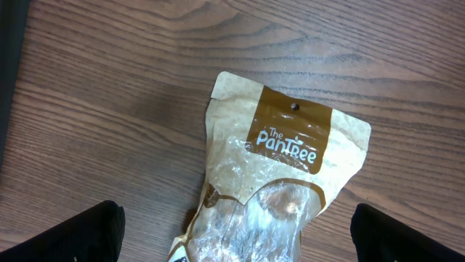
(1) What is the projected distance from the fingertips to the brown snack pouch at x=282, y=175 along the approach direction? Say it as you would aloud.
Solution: Ten centimetres.
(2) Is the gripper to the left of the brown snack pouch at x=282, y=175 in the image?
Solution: Yes.
